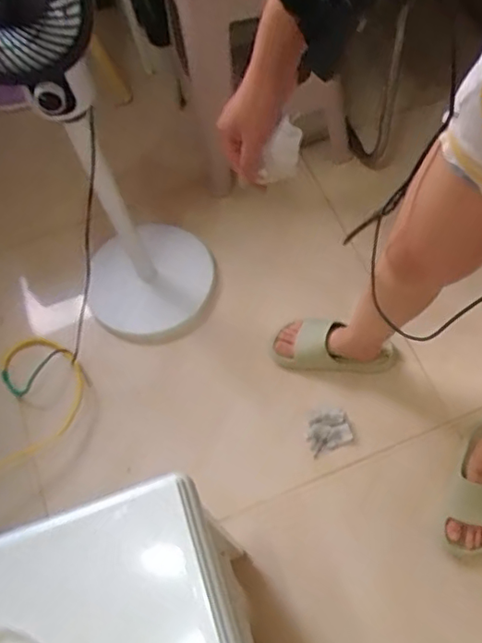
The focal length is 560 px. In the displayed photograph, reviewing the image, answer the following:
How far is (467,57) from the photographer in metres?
1.42

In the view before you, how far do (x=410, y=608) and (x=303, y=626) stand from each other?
20.0 centimetres

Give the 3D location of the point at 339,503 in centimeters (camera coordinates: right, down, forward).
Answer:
(18.4, 34.2, 100.1)

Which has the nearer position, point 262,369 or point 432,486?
point 432,486

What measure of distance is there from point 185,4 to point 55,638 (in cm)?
100.2

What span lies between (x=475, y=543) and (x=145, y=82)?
4.635 ft

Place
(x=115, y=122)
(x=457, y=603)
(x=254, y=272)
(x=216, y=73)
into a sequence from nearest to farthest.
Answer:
(x=457, y=603) < (x=216, y=73) < (x=254, y=272) < (x=115, y=122)

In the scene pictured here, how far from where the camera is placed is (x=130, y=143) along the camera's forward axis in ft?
5.12

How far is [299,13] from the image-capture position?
0.51 m

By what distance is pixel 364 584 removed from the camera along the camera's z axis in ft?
3.11

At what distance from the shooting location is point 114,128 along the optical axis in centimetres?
147.8

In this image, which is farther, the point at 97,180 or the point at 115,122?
the point at 115,122

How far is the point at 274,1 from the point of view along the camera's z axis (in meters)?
0.51

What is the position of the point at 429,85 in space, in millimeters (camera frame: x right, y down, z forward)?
(474, -582, 1422)

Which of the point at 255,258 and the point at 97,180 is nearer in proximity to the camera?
the point at 97,180

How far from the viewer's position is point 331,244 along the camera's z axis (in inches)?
48.74

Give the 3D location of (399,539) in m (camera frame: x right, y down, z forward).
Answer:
(0.295, 0.408, 0.981)

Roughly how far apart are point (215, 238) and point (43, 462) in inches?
23.45

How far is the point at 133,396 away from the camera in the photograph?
45.36 inches

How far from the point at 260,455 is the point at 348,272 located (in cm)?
43.9

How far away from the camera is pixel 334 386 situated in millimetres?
1084

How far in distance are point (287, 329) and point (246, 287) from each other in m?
0.15

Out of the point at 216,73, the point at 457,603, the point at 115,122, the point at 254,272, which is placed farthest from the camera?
the point at 115,122
